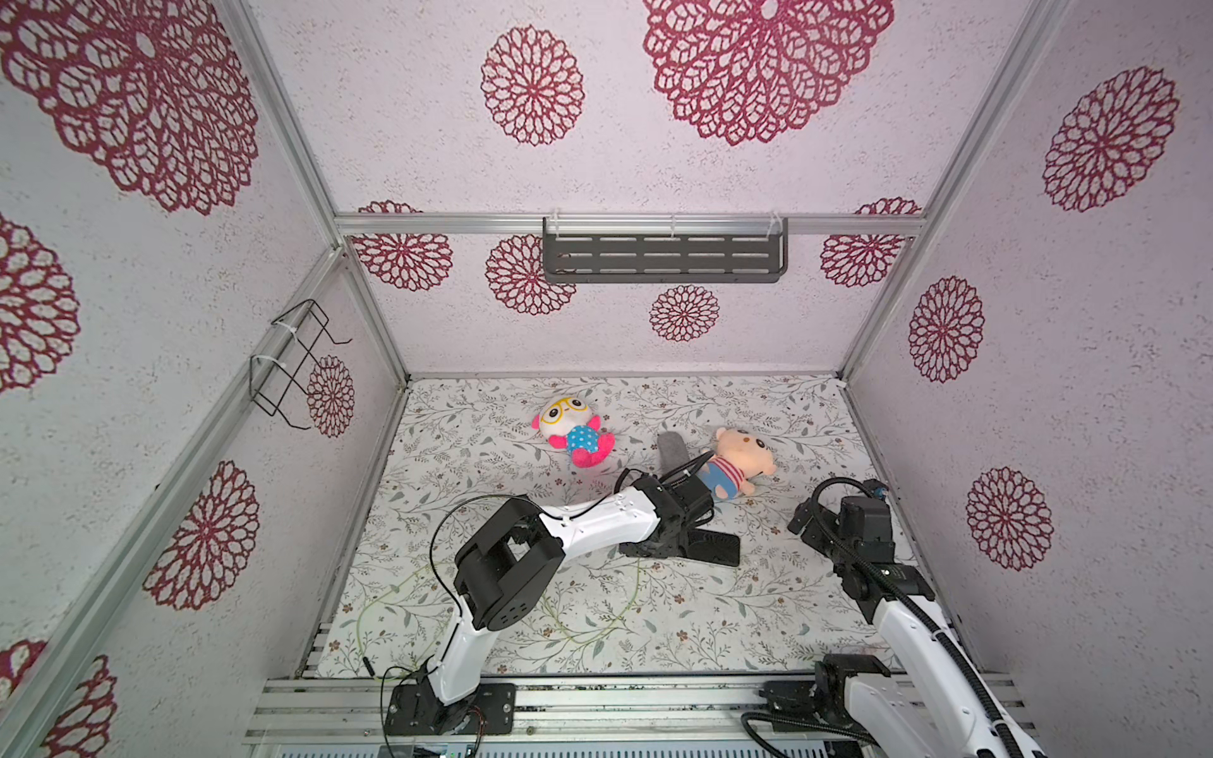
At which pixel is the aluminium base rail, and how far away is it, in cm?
(589, 712), 76.6 cm
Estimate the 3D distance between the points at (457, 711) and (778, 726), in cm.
48.8
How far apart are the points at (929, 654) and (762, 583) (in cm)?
40.0
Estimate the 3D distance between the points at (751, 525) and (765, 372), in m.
0.48
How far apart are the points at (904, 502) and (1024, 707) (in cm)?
40.4
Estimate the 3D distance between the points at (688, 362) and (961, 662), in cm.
88.9
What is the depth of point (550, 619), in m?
0.84
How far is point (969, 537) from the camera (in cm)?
87.3
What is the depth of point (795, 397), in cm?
119.8
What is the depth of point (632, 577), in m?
0.90
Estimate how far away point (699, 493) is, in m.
0.73
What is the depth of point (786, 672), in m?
0.79
